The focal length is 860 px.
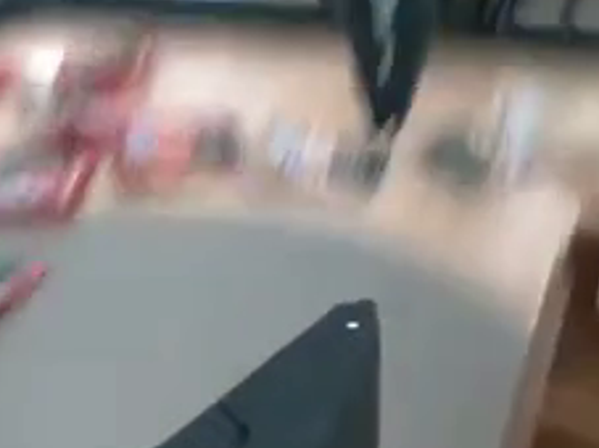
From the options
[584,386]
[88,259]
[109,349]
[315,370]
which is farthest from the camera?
[88,259]

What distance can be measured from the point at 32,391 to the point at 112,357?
3.1cm

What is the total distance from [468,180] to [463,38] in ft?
0.672

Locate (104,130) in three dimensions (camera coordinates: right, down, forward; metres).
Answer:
(-0.112, -0.056, 0.520)

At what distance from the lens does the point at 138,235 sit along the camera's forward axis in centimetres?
43.5

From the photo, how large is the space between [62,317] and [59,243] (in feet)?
0.195

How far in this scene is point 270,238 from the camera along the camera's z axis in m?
0.426

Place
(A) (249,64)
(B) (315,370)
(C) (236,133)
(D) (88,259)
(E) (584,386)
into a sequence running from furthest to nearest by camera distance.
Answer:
(A) (249,64) → (C) (236,133) → (D) (88,259) → (E) (584,386) → (B) (315,370)

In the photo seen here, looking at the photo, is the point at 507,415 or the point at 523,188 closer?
the point at 507,415

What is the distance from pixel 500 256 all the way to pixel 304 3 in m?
0.377

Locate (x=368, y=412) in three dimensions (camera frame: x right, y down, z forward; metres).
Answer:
(0.008, 0.020, 0.091)

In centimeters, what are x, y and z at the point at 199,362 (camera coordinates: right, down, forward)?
(-3.8, 5.4, 35.1)

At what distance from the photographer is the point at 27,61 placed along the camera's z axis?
2.104ft

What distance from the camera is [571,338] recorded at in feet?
1.100

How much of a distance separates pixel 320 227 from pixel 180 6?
13.61 inches

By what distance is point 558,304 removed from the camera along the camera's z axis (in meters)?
0.353

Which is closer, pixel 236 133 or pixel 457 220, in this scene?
pixel 457 220

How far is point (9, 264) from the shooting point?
418 mm

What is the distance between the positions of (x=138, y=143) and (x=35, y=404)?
7.85 inches

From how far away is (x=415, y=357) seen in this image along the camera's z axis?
1.131ft

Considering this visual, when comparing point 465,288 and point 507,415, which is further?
point 465,288

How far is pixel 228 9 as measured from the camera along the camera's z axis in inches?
27.66

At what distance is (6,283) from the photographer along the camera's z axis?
0.403 meters
